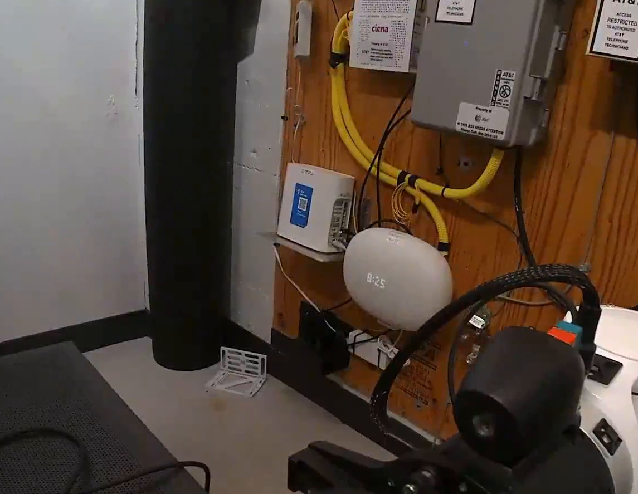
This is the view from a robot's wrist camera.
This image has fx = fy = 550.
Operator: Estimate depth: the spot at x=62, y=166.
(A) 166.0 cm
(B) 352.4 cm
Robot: A
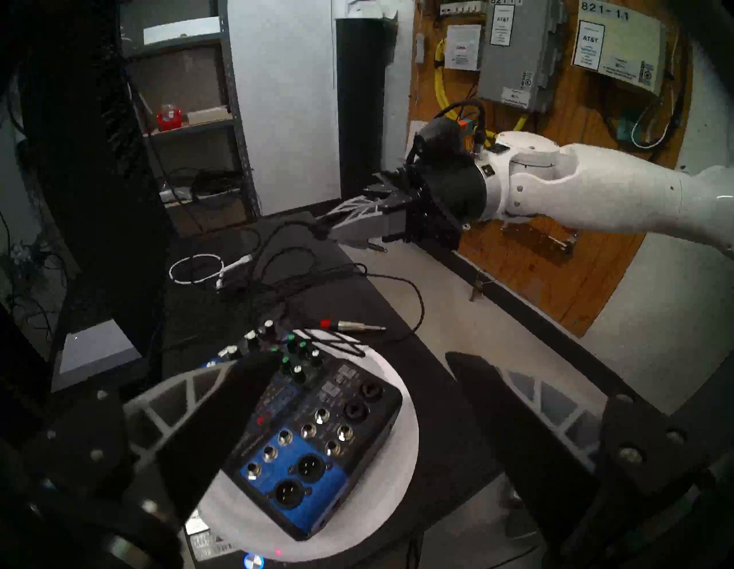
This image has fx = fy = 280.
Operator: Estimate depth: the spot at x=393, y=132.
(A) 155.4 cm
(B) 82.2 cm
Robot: A
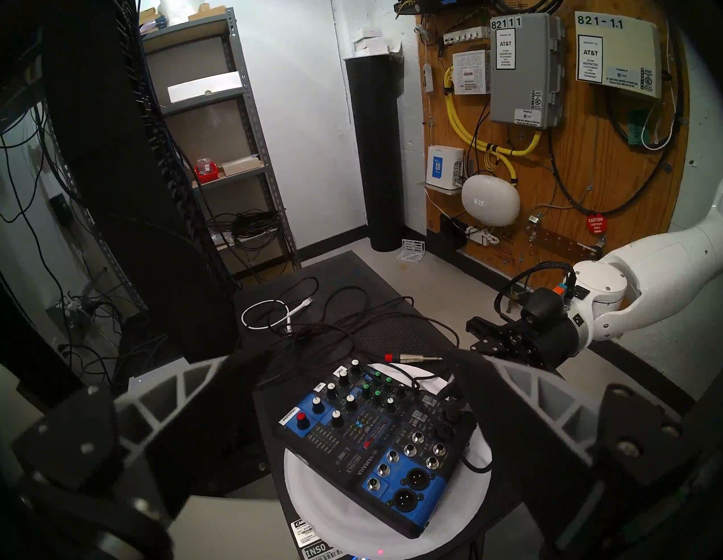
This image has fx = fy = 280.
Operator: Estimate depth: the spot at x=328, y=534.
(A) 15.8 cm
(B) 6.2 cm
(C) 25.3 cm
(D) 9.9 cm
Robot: C
